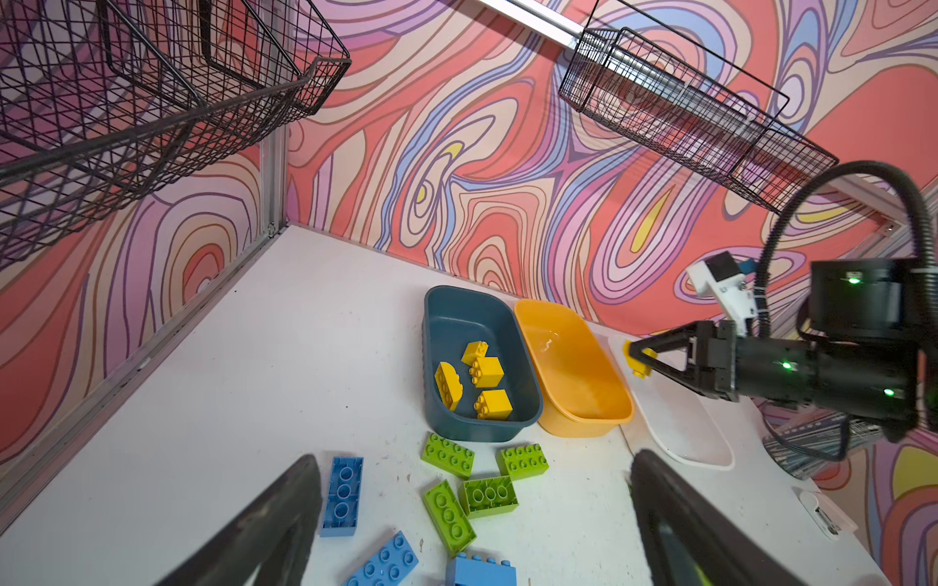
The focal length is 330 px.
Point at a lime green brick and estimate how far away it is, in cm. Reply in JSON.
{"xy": [451, 521], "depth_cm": 35.8}
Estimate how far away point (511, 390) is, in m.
0.522
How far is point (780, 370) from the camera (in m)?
0.299
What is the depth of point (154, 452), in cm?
31.8
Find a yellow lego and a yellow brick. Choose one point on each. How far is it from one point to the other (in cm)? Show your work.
Yellow lego: pixel (493, 406), depth: about 46.1 cm
Yellow brick: pixel (486, 373), depth: about 50.2 cm
Offset across the image: about 3.4 cm
Depth offset = 50.2 - 46.1 = 4.1 cm
Straight-line distance = sqrt(offset across the image^2 + depth offset^2) = sqrt(3.4^2 + 4.1^2) = 5.3 cm
